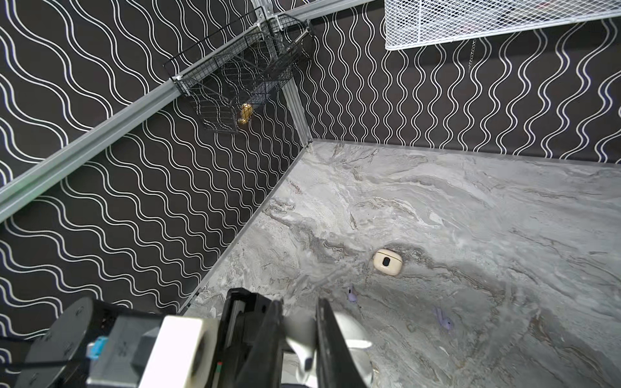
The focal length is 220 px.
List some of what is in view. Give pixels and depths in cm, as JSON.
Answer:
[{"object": "cream rounded-square case", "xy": [388, 263], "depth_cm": 44.3}]

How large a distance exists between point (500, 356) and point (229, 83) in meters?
0.77

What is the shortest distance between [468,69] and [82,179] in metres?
0.84

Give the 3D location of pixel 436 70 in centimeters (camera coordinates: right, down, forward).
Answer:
(34.6, -27.6, 54.3)

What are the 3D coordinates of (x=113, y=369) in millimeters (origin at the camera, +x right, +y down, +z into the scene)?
(-84, 77, 98)

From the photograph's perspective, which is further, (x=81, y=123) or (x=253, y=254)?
(x=253, y=254)

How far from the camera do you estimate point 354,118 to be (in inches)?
29.77

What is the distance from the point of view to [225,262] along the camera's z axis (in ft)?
1.99

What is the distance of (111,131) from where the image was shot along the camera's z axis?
15.82 inches

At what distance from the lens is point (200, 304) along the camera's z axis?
546 mm

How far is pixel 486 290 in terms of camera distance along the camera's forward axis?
38.2 cm

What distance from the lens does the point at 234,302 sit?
0.623ft

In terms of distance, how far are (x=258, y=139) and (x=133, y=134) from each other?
35.4 cm

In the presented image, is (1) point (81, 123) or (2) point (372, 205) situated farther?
(2) point (372, 205)

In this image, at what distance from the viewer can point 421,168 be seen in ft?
1.99

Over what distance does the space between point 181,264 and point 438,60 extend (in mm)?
818

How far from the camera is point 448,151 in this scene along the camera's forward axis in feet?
2.07

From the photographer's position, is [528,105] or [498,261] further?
[528,105]
